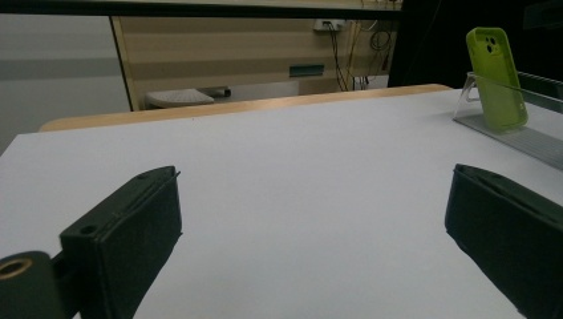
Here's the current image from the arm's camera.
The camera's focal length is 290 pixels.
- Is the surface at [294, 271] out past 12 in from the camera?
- No
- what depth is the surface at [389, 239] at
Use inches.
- 8.9 in
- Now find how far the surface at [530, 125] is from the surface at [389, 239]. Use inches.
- 10.9 in
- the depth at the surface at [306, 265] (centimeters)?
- 20.2 cm
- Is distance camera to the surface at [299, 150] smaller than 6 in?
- No
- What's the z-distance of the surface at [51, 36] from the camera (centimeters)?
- 107.6 cm
